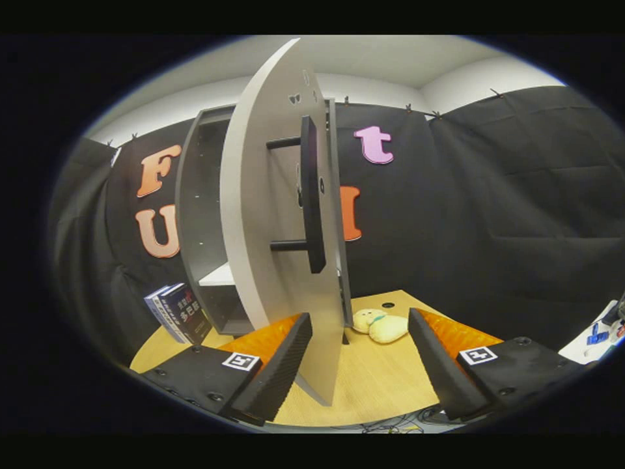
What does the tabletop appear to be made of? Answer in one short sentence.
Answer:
It appears to be made of light-coloured wood.
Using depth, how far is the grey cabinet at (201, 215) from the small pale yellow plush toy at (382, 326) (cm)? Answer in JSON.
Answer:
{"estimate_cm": 67.3}
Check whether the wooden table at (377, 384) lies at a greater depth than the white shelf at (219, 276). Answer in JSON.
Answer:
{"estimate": false}
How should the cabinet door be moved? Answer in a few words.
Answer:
Grip the black handle and swing gently.
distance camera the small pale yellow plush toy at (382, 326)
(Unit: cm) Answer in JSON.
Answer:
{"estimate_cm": 53.2}
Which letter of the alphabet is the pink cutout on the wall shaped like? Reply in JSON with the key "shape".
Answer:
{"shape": "t"}
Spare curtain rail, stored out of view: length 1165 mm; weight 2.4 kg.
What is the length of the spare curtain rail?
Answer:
The spare curtain rail is 1165 mm long.
